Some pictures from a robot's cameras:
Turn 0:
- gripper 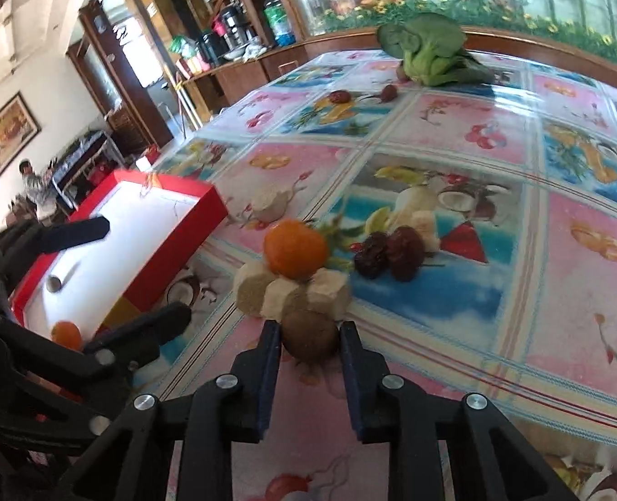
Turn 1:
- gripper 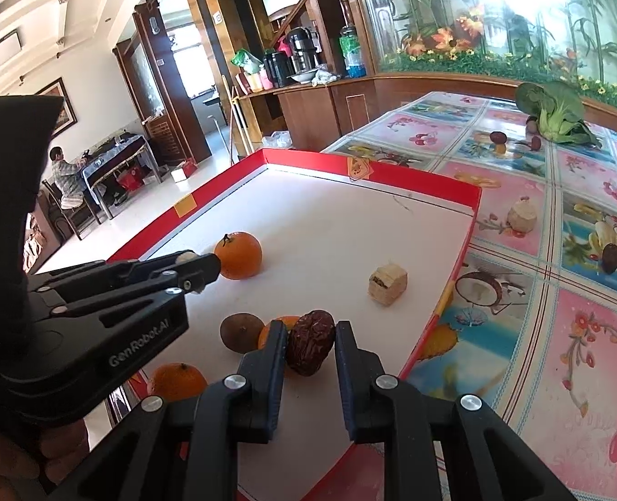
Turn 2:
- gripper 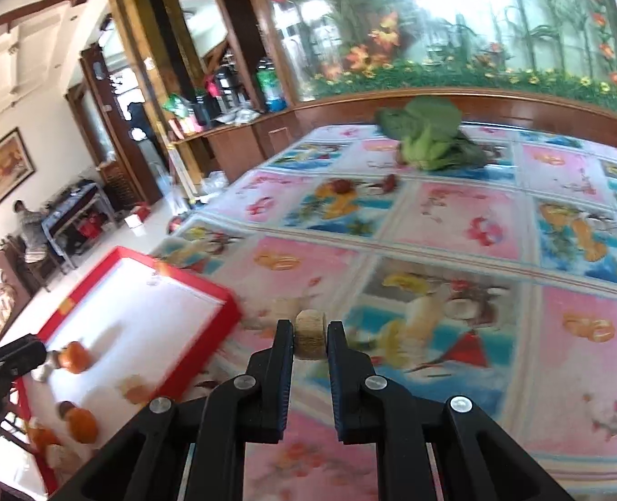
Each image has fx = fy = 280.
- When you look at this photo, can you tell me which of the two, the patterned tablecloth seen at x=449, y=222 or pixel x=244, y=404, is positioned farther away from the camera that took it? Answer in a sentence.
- The patterned tablecloth seen at x=449, y=222 is farther.
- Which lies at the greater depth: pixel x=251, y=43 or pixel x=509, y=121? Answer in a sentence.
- That would be pixel x=251, y=43.
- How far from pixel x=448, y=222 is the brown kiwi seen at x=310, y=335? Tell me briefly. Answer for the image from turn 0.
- Around 105 mm.
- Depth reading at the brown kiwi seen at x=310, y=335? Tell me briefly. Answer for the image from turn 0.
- Approximately 112 mm.
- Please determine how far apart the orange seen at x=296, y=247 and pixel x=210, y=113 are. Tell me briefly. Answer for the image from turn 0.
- About 2115 mm, straight-line.
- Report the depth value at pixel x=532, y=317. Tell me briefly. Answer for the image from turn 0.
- 99 mm.
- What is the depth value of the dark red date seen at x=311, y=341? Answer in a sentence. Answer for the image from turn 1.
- That's 114 mm.
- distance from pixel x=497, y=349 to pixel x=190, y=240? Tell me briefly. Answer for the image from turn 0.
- roughly 208 mm
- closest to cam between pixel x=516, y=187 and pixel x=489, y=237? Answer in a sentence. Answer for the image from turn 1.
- The nearer one is pixel x=489, y=237.
